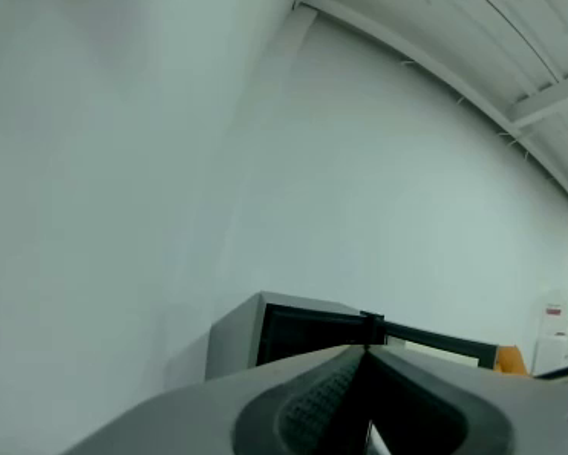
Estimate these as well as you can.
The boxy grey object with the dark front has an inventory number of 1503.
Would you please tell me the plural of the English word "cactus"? The plural of "cactus" is "cacti" or "cactuses".
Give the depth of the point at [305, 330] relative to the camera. Approx. 68 centimetres
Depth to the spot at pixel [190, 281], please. Approx. 89 centimetres
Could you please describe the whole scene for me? The camera looks upward from a low position in a room with tall, pale walls and a beamed ceiling. Dark gripper fingers are at the bottom, with a grey box-like object with a dark front just beyond them. A small patch of orange shows towards the lower right.
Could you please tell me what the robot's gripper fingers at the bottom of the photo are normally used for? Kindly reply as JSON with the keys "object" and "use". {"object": "gripper fingers", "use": "grasping and holding objects"}
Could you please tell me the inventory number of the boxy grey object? The inventory number of the boxy grey object is 1503.
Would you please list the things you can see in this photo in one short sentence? I can see dark gripper fingers, a grey box-like object with a dark front, a small orange object, pale walls and a ceiling with beams.
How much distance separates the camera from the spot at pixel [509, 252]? Approx. 126 centimetres
